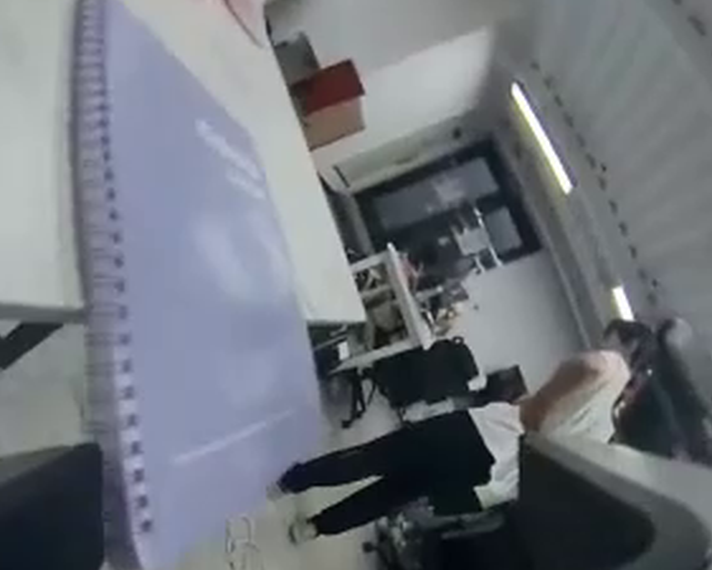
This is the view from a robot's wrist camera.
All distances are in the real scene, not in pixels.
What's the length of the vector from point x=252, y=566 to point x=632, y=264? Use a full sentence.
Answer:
The actual distance between point x=252, y=566 and point x=632, y=264 is close to 13.0 feet.
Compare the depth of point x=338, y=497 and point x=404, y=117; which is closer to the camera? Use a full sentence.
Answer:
When point x=338, y=497 and point x=404, y=117 are compared by distance to the camera, the closer is point x=338, y=497.
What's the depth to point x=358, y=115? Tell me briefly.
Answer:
The distance between the lens and point x=358, y=115 is 11.4 feet.
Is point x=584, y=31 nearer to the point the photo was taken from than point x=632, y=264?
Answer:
Yes.
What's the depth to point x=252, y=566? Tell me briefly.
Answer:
Point x=252, y=566 appears at a camera distance of 4.0 feet.
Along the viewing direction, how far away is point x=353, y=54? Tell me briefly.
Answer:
Measured from the camera, point x=353, y=54 is 10.6 feet away.
